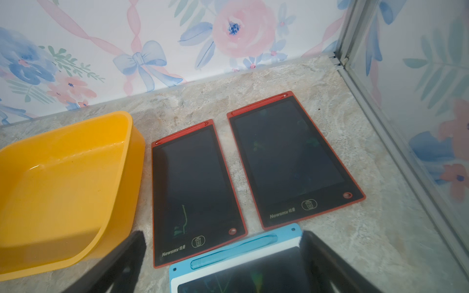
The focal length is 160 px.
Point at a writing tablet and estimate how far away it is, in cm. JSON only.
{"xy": [197, 218], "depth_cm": 26.1}
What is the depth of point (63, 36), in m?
0.36
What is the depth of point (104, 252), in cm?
23.6
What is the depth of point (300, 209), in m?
0.23
